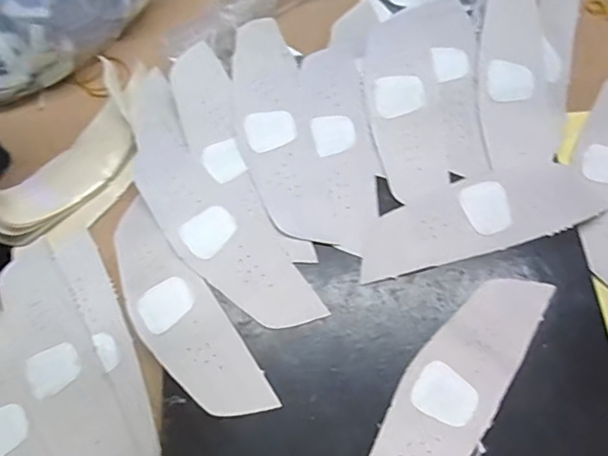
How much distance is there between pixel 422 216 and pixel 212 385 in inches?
7.41

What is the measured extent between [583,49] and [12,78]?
0.49m

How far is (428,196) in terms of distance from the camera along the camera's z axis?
0.37 metres

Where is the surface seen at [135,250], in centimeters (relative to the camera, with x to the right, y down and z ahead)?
(-12.6, 1.7, 37.7)

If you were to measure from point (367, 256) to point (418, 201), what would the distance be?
0.189 feet

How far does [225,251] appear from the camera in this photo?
1.192 ft

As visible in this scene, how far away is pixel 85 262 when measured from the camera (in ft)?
1.28

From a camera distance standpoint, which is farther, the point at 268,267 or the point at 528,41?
the point at 528,41

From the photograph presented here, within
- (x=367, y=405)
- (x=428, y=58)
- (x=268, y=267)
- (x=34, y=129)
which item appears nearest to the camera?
(x=367, y=405)

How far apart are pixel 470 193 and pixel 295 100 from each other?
153 mm

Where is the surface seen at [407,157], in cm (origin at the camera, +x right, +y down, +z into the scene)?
(7.9, -5.4, 38.2)

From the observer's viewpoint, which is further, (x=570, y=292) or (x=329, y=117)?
(x=329, y=117)

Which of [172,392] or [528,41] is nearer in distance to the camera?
[172,392]

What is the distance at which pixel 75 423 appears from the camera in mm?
347

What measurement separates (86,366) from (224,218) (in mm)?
145

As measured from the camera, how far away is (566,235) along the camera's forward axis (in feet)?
1.19

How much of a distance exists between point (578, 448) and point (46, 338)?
1.204 ft

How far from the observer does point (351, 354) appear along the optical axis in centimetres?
33.6

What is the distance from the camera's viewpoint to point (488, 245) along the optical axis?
35.7cm

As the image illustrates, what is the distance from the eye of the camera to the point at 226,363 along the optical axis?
33.8 centimetres

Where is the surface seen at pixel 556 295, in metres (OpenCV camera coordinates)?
(0.172, 0.046, 0.342)

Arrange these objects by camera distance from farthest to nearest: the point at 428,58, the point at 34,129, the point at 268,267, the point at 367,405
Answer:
the point at 34,129 > the point at 428,58 > the point at 268,267 > the point at 367,405

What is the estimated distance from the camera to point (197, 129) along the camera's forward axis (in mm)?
396
